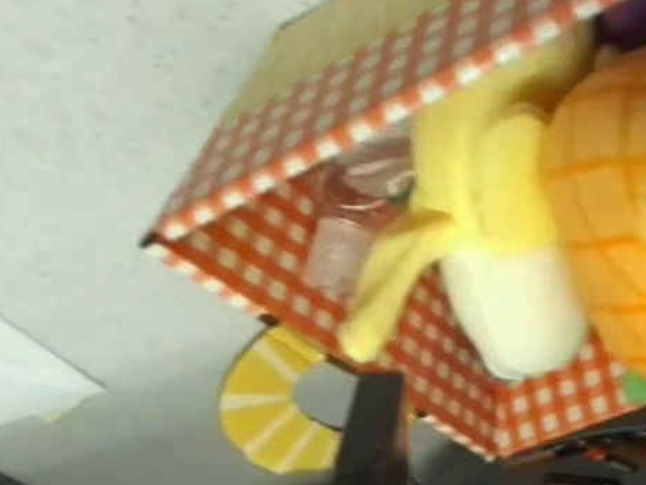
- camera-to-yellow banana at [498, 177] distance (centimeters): 27.5
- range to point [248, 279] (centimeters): 32.3
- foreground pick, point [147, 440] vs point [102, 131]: point [102, 131]
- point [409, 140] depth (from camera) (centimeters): 31.5
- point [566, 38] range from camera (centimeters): 26.8
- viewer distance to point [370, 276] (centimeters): 30.9
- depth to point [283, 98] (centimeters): 29.5
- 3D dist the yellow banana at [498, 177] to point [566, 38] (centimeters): 4.1
